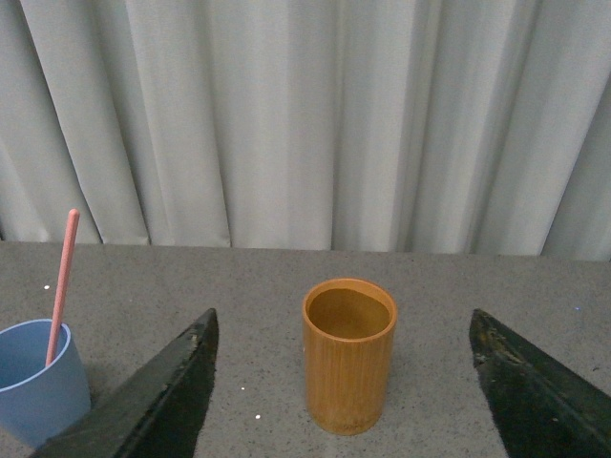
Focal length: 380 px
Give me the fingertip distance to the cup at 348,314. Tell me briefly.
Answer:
The gap from the gripper tips to the cup at 348,314 is around 0.284 m.
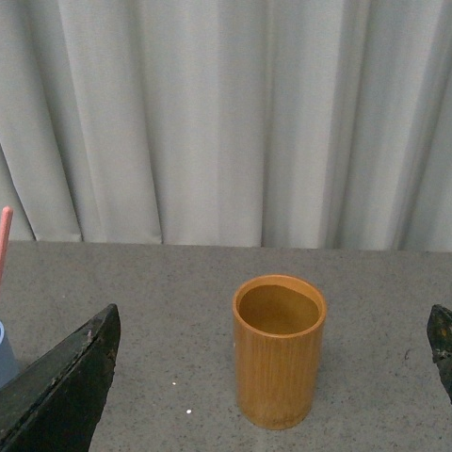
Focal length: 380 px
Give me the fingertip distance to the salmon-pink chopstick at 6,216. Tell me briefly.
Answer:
The gap from the gripper tips to the salmon-pink chopstick at 6,216 is around 0.309 m.
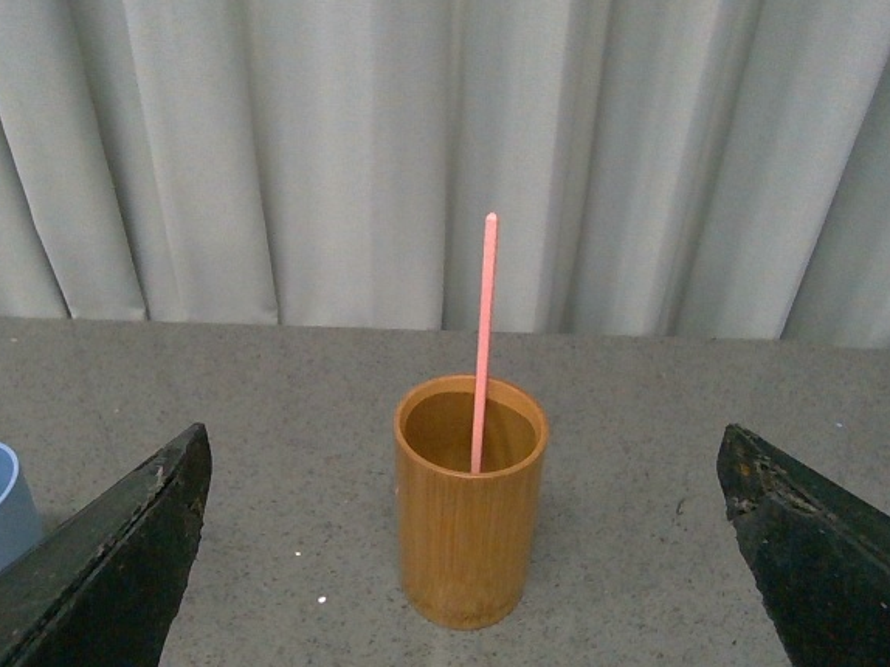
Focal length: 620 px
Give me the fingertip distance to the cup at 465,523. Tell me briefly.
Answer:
The gap from the gripper tips to the cup at 465,523 is around 0.234 m.
